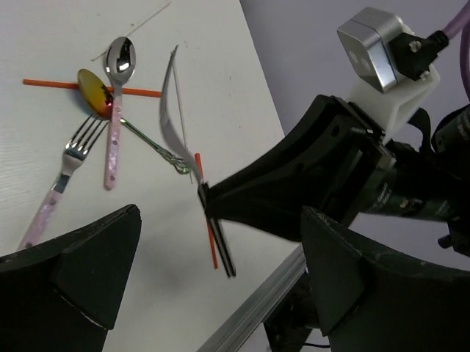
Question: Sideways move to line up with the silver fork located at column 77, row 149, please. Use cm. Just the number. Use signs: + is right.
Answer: -17.0

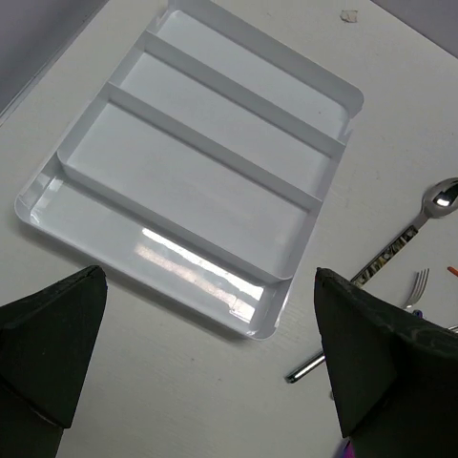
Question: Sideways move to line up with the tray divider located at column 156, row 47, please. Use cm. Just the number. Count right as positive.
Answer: -7.4

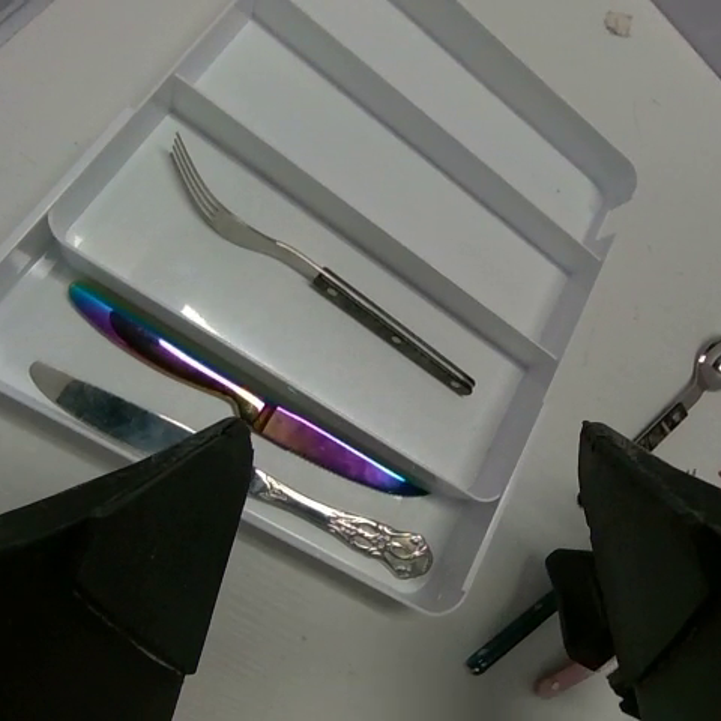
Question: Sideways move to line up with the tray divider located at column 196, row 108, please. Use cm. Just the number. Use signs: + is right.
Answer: -12.0

